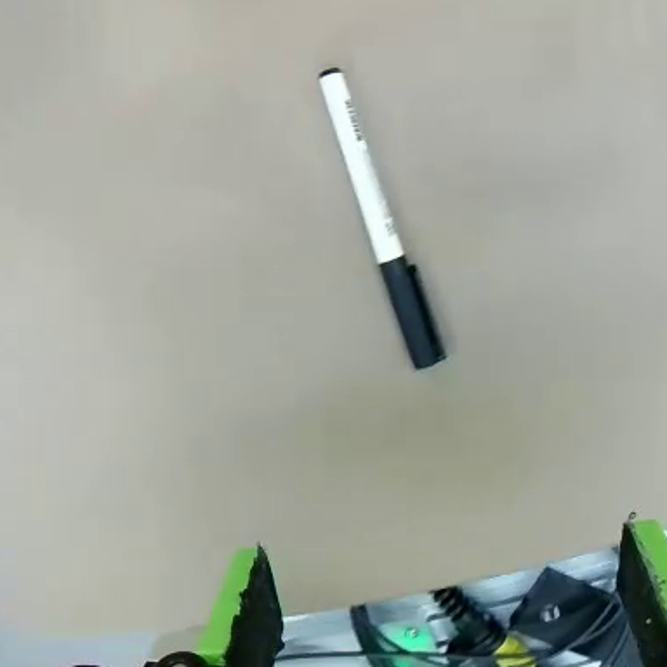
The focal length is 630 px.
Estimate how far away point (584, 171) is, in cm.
26.0
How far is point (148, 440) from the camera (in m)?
0.313
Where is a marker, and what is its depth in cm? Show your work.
Pixel: (379, 223)
Edge pixels: (329, 71), (432, 366)
Span in pixels = √((432 - 329)² + (366 - 71)²) = 312 px
Physical span ≈ 13.9 cm
Depth = focal length · physical span / span in pixels = 630 · 13.9 / 312 = 28.1 cm
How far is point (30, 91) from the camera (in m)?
0.270
